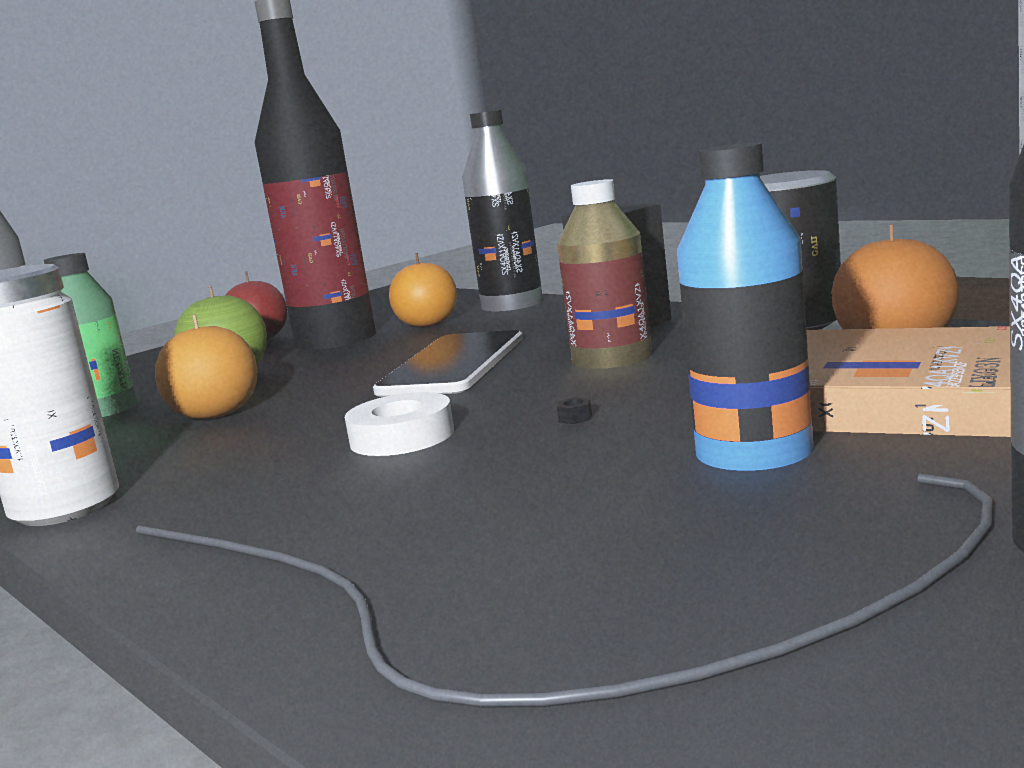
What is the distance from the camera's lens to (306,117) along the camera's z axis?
883 mm

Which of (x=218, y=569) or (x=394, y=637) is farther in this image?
(x=218, y=569)

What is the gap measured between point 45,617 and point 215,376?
235 mm

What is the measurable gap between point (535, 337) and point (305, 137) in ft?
0.858

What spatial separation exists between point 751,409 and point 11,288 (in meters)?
0.385

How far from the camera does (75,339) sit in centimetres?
57.0

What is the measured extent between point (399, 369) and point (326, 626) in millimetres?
381

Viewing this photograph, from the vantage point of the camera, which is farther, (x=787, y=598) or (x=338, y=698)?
(x=787, y=598)

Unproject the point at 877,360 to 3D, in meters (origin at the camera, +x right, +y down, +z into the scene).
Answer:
(0.203, -0.013, 0.572)

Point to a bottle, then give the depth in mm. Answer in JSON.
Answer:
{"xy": [308, 197], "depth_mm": 891}

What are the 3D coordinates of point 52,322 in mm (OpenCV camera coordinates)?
(-247, -33, 554)

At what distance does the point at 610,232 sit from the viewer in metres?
0.710

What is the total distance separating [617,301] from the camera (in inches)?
28.27

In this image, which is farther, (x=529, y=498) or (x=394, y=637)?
(x=529, y=498)

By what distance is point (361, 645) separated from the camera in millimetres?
394

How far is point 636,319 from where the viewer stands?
0.728m

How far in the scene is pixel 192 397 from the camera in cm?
71.5

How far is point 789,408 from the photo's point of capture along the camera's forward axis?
0.503 metres
